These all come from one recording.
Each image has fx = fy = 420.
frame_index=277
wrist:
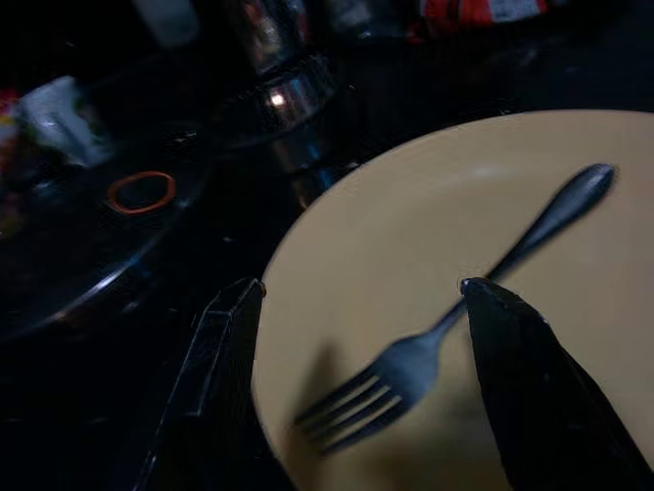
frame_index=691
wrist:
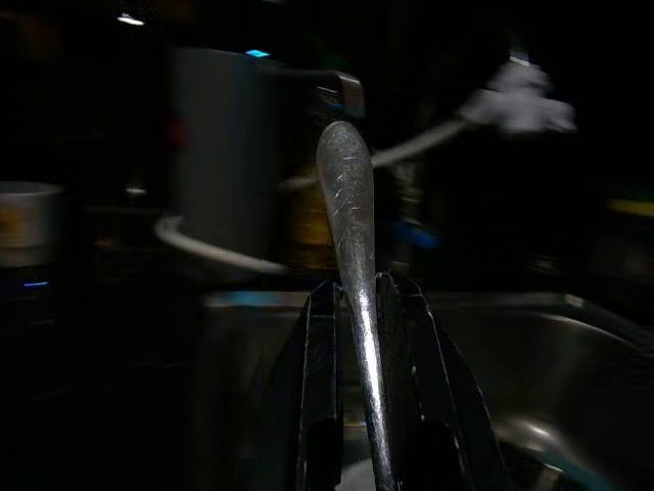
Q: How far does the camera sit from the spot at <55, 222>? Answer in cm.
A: 45.9 cm.
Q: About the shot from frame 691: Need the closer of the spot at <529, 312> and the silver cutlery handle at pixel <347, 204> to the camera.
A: The silver cutlery handle at pixel <347, 204>.
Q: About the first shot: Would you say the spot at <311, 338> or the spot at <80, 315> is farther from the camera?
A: The spot at <80, 315>.
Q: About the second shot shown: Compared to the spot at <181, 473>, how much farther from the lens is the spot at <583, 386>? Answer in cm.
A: 30.5 cm.
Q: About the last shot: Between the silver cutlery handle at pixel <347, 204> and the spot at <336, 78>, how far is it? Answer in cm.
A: 28.2 cm.
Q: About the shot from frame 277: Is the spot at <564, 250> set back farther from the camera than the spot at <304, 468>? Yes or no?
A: Yes.
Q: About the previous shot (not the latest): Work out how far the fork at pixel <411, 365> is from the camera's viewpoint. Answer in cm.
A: 15.9 cm.
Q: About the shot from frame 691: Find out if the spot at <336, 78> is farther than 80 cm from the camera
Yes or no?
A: No.
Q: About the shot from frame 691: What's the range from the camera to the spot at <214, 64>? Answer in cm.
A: 40.3 cm.
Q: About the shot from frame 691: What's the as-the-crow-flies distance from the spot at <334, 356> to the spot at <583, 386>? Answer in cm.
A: 57.1 cm.
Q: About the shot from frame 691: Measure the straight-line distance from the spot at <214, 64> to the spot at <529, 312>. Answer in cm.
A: 48.2 cm.
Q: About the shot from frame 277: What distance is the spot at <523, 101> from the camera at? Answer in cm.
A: 26.5 cm.
